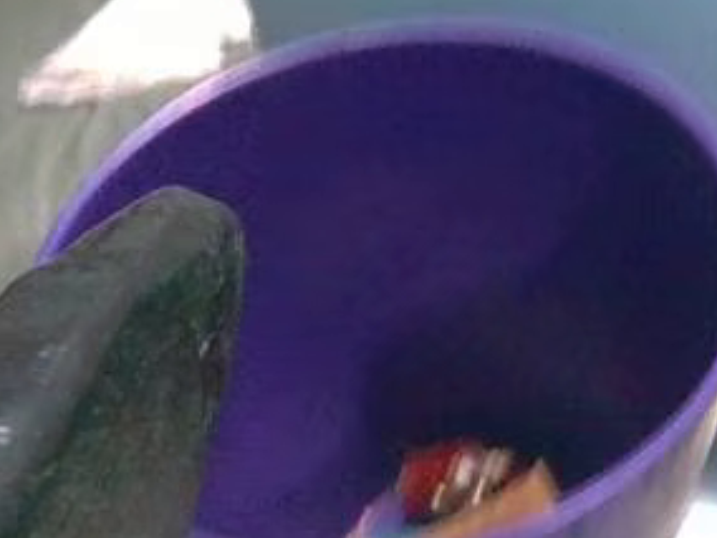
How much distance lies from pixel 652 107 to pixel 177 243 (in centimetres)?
37.5

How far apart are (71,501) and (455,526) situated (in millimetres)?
522

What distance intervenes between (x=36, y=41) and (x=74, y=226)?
1.558ft

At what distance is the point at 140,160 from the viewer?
466mm

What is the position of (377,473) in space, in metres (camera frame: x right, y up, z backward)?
(0.013, -0.125, -0.646)

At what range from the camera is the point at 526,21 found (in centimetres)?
50.3

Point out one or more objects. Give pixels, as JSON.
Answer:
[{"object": "bin", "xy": [455, 241]}]

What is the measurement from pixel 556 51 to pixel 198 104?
166mm

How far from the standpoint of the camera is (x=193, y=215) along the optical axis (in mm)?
96

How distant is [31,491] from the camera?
0.064 meters

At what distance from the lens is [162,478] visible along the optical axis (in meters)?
0.085

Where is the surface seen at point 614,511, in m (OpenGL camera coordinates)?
(0.079, -0.075, -0.315)

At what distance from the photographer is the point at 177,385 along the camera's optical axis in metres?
0.086

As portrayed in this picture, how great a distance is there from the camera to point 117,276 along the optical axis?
81 millimetres

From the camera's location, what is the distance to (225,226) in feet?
0.327
